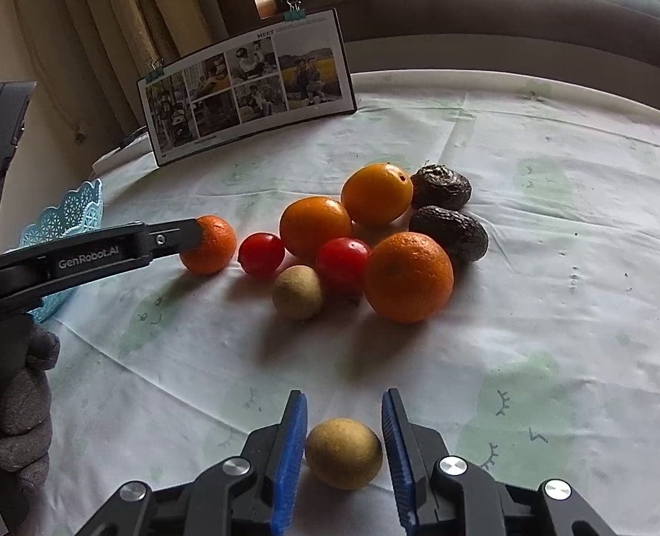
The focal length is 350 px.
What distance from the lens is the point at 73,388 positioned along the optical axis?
7.02 inches

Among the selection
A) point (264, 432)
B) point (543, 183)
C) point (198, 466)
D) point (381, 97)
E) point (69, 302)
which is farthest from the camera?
point (381, 97)

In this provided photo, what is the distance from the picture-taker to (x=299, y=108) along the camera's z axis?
0.405 metres

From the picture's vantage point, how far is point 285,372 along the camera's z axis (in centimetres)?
15.3

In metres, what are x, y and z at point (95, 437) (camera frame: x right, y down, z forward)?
(-0.135, 0.090, 0.146)

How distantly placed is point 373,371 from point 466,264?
0.252ft

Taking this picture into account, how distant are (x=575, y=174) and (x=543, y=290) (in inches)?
5.46

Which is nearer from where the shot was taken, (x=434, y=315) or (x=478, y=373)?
(x=478, y=373)

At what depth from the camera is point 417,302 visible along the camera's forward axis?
0.452 ft

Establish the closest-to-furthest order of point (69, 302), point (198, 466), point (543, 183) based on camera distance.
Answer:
point (198, 466), point (543, 183), point (69, 302)

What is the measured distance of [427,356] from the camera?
0.140 m

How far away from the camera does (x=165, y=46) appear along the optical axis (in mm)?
706

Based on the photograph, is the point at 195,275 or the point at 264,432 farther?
the point at 195,275

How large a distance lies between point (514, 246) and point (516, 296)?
1.48 inches

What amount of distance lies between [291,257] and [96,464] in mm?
167

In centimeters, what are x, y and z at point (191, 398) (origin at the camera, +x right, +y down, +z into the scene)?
(-6.9, 6.2, 15.4)

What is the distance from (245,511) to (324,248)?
131 millimetres

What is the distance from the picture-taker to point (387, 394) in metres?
0.109

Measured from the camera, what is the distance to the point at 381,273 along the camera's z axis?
0.143 metres

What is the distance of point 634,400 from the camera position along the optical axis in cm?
9.3

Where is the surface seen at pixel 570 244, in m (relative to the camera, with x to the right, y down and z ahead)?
(0.135, -0.018, 0.164)

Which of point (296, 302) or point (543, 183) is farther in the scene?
point (543, 183)

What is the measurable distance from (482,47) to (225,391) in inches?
29.38
